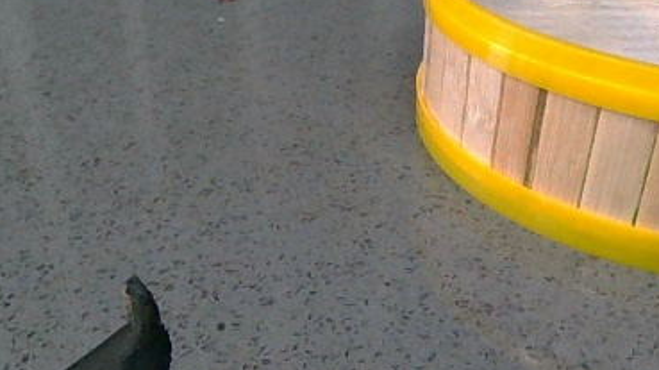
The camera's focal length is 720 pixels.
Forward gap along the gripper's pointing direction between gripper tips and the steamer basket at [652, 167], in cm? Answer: Approx. 10.8 cm
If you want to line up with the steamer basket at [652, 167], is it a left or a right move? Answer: Right
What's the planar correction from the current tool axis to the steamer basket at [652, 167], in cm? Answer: Right 6.8 cm and down 3.1 cm
